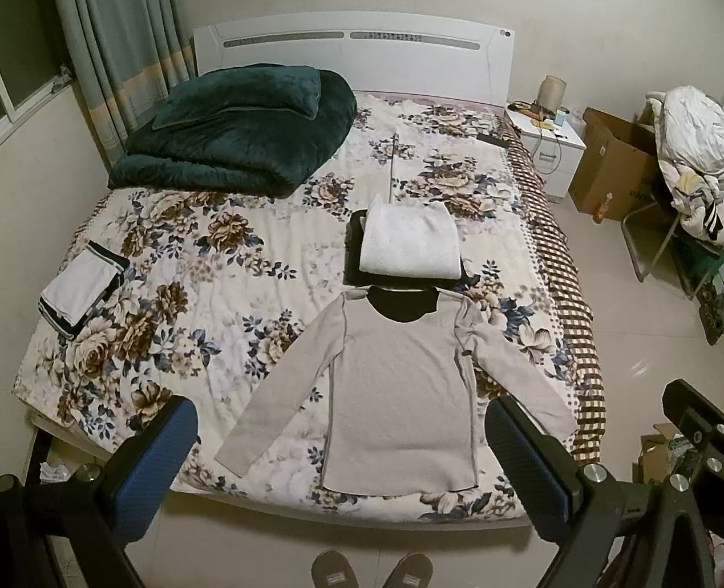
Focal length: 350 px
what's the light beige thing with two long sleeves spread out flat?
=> a long-sleeved shirt
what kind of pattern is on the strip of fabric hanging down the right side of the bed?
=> brown and white checks
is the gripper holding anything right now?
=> no, nothing
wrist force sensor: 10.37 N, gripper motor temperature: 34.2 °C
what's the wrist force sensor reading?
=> 10.37 N
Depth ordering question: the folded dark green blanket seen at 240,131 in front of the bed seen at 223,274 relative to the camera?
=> nope
